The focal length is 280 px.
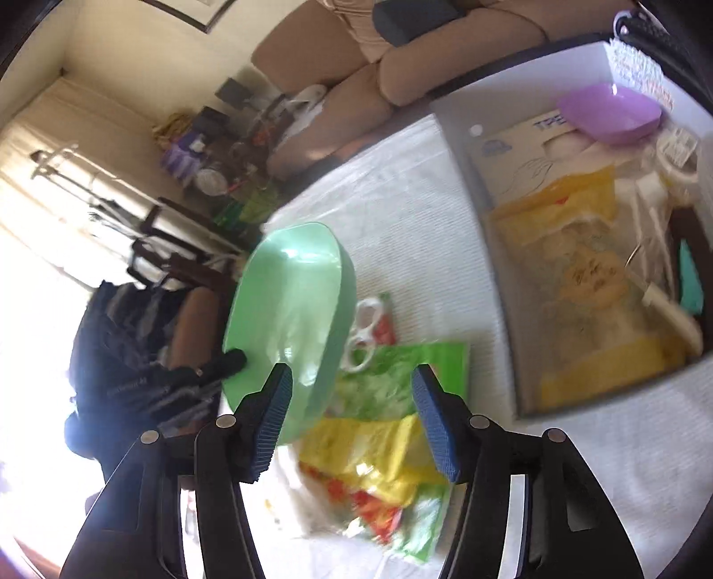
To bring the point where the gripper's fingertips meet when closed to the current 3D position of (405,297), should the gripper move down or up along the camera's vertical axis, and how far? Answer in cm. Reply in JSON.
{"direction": "up", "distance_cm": 3.4}

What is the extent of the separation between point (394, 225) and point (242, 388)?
0.290m

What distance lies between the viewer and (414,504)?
0.190 metres

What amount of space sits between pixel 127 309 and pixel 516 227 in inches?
50.21

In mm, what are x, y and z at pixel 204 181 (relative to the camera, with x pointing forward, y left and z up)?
(1535, 972, 765)

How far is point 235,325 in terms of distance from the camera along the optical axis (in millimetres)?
244

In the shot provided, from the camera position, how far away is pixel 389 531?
0.184m

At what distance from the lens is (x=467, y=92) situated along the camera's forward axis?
0.240 meters

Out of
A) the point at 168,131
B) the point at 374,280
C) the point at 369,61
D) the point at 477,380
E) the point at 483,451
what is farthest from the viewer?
the point at 168,131

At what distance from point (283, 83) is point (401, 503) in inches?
68.70

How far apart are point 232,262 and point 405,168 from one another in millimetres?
1150

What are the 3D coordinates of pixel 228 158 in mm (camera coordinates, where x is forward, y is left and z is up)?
(1526, 803, 911)

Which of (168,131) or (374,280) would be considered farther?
(168,131)

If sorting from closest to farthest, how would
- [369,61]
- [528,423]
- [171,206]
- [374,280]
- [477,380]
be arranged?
[528,423]
[477,380]
[374,280]
[369,61]
[171,206]

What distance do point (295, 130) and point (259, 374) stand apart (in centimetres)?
113.9

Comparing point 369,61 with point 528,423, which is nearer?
point 528,423

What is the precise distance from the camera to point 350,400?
305mm

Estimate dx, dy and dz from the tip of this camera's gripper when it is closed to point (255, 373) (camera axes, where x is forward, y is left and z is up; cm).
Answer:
(9.9, 8.5, -3.3)

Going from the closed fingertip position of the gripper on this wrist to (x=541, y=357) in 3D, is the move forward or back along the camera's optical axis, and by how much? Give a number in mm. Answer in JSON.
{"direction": "forward", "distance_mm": 40}

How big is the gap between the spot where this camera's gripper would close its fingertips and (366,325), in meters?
0.195

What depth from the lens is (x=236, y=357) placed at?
8.77 inches

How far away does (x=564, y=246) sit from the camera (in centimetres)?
17.7

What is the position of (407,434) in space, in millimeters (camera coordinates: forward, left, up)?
(207, -48, -117)

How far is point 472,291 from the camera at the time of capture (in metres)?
0.262

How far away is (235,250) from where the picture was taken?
1.376 m

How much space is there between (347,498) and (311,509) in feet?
0.135

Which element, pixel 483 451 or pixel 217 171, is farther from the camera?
pixel 217 171
